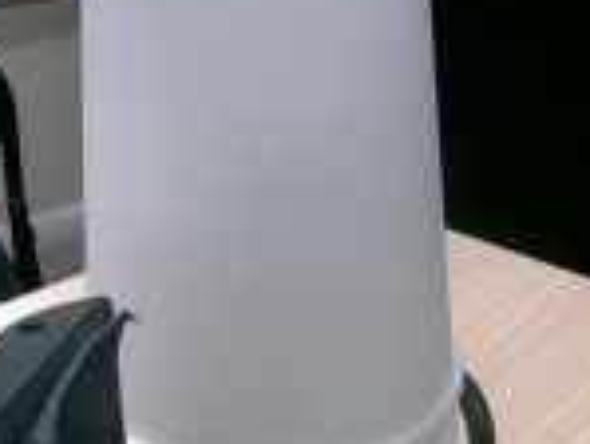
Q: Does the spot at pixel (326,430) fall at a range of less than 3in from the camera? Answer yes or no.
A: No
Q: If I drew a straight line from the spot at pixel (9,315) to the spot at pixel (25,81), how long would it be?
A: They're about 46.7in apart.
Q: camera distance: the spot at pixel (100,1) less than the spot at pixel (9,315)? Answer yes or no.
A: Yes
